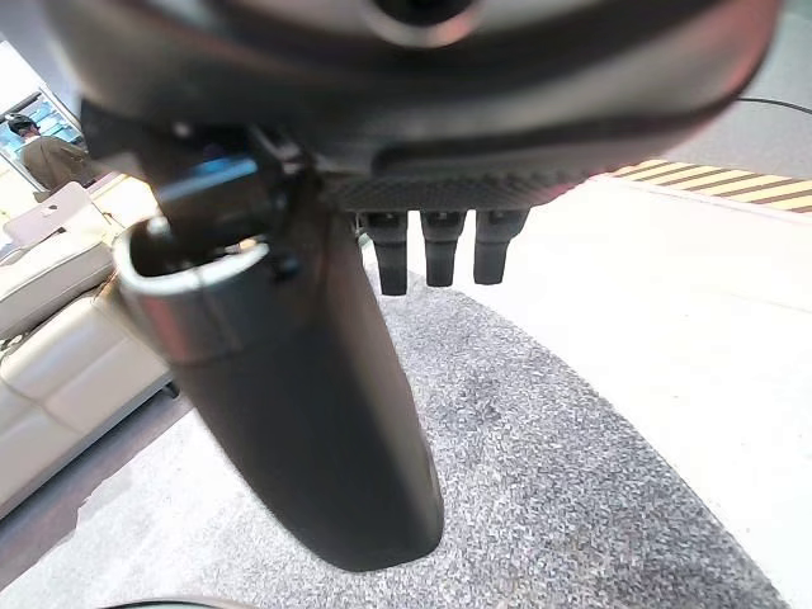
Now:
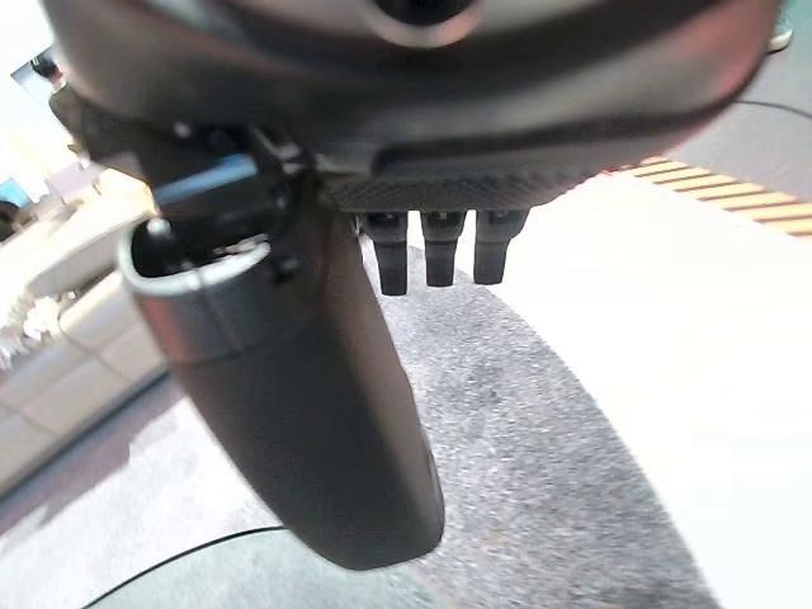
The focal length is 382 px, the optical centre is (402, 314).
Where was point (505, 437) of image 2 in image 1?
[511, 458]
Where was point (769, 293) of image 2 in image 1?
[788, 268]
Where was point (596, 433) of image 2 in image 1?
[621, 443]
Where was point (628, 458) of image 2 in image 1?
[666, 469]
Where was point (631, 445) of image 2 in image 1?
[664, 455]
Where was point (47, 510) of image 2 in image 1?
out of view
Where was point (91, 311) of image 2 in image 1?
[39, 354]
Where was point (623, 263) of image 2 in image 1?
[619, 257]
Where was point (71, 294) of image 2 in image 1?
[17, 338]
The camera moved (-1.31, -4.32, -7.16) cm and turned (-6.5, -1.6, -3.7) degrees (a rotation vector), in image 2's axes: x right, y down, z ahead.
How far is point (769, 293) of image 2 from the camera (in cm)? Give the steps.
In image 1: (788, 268)
Lens distortion: small
Corrected for the turn = (788, 268) rotated by (6.5, 1.6, 3.7) degrees = (821, 248)
Parallax in x = 821 - 769 = 52 px
Pixels from centre = 821 - 402 = 419 px
Depth = (focal length × move right - pixels from centre × move ahead) / parallax = (382 × (-1.31) - 419 × (-7.16)) / 52 = (-500.42 - (-3000.04)) / 52 = 2499.62 / 52 = 48.1 cm
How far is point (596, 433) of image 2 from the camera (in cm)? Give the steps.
In image 1: (621, 443)
Lens distortion: small
Corrected for the turn = (621, 443) rotated by (6.5, 1.6, 3.7) degrees = (620, 412)
Parallax in x = 620 - 596 = 24 px
Pixels from centre = 620 - 402 = 218 px
Depth = (focal length × move right - pixels from centre × move ahead) / parallax = (382 × (-1.31) - 218 × (-7.16)) / 24 = (-500.42 - (-1560.88)) / 24 = 1060.46 / 24 = 44.2 cm
